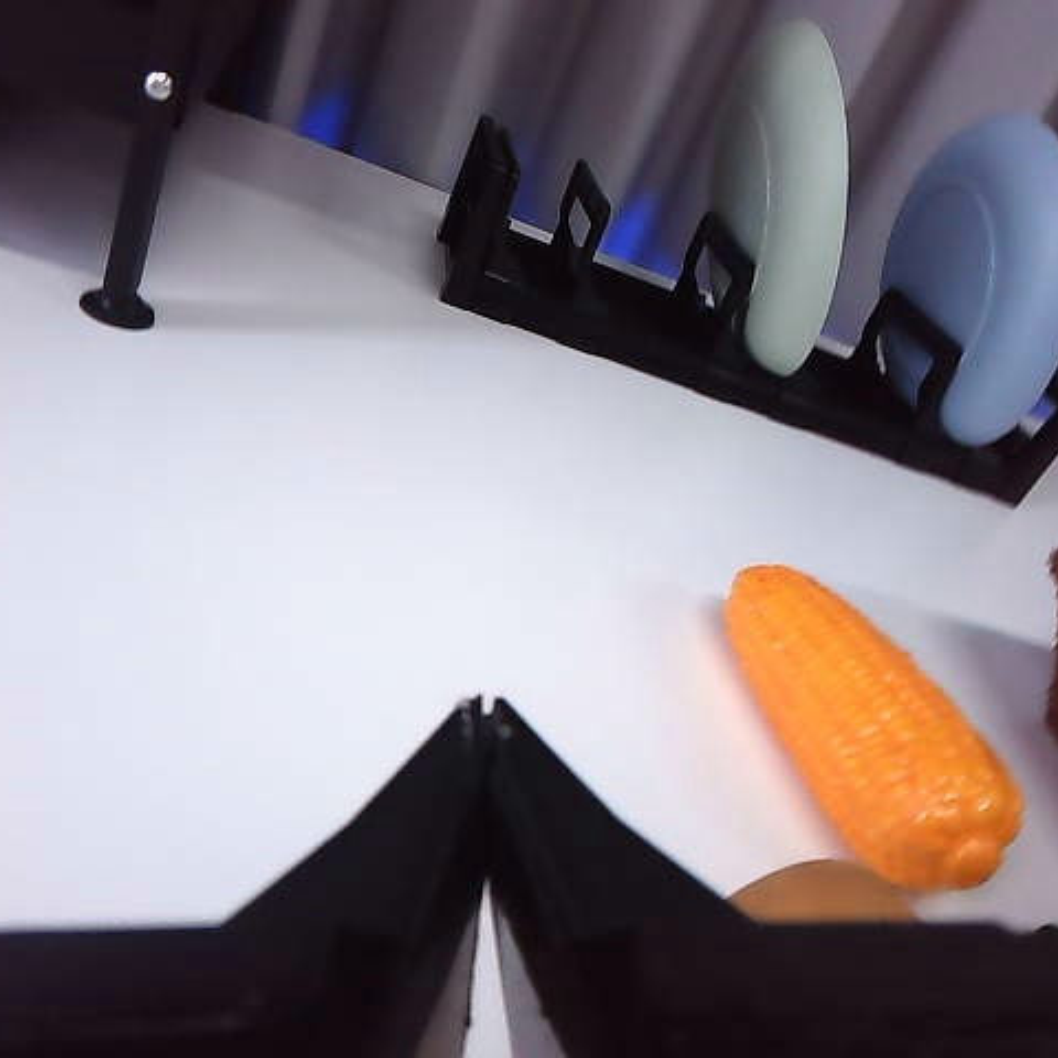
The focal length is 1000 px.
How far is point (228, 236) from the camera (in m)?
0.516
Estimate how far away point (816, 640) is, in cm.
33.4
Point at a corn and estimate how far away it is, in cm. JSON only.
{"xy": [895, 765], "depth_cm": 29.0}
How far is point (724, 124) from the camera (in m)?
0.615
